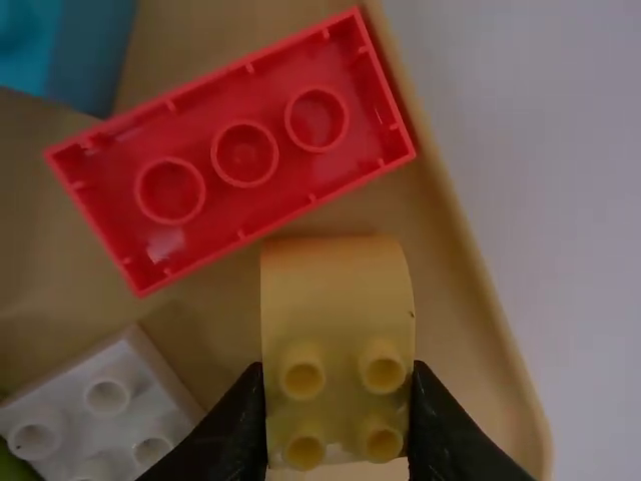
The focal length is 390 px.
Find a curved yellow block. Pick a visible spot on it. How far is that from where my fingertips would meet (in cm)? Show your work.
Where the fingertips would meet: pixel (331, 386), depth: about 9.5 cm
Curved yellow block: pixel (337, 310), depth: about 8.2 cm
Forward = object depth - fingertip depth = 8.2 - 9.5 = -1.3 cm
Right of the fingertips: about 0.1 cm
Down from the fingertips: about -2.1 cm
Total distance = sqrt(forward^2 + right^2 + down^2) = sqrt((-1.3)^2 + 0.1^2 + (-2.1)^2) = 2.5 cm
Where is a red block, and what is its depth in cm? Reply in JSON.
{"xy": [241, 155], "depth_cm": 8.2}
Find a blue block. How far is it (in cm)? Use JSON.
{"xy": [88, 51], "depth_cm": 6.6}
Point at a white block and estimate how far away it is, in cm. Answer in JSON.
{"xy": [108, 397], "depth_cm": 8.3}
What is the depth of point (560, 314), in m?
0.12
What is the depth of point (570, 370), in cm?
12.1
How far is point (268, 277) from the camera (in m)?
0.08
